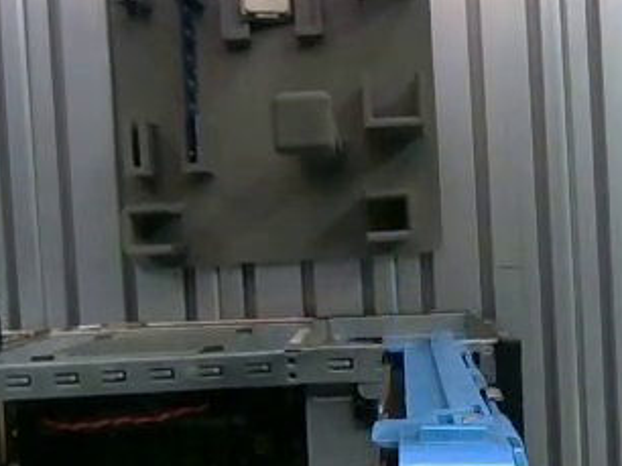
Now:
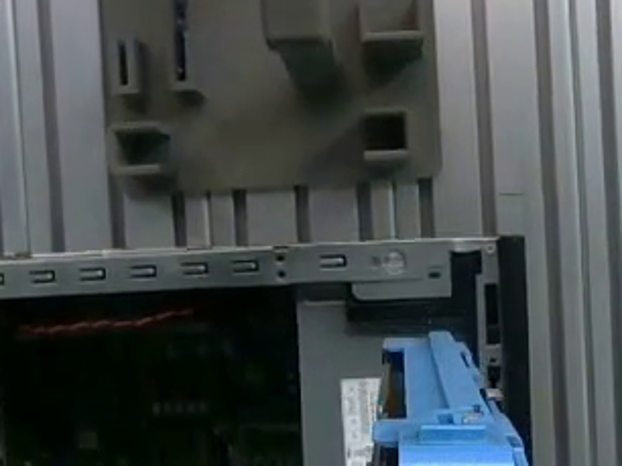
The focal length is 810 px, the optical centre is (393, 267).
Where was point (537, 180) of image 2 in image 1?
[533, 253]
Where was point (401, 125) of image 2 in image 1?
[403, 207]
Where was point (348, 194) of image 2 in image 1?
[352, 268]
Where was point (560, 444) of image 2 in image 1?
out of view
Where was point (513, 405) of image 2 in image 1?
out of view
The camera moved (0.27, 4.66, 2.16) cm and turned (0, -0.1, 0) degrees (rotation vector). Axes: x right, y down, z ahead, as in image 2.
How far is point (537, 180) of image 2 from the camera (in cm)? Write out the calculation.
Match in image 1: (533, 253)
Lens distortion: small
With the camera's turn undone = (533, 253) rotated by (0, 0.1, 0) degrees = (534, 253)
Disparity in y = 253 - 180 = 73 px
Pixels from centre = 253 - 267 = -14 px
Depth = (focal length × move down - pixels from centre × move ahead) / disparity = (810 × 4.66 - (-14) × 2.16) / 73 = (3774.6 - (-30.24)) / 73 = 3804.84 / 73 = 52.1 cm
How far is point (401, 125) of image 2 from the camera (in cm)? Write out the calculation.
Match in image 1: (403, 207)
Lens distortion: small
With the camera's turn undone = (403, 207) rotated by (0, 0.1, 0) degrees = (404, 207)
Disparity in y = 207 - 125 = 82 px
Pixels from centre = 207 - 267 = -60 px
Depth = (focal length × move down - pixels from centre × move ahead) / disparity = (810 × 4.66 - (-60) × 2.16) / 82 = (3774.6 - (-129.6)) / 82 = 3904.2 / 82 = 47.6 cm
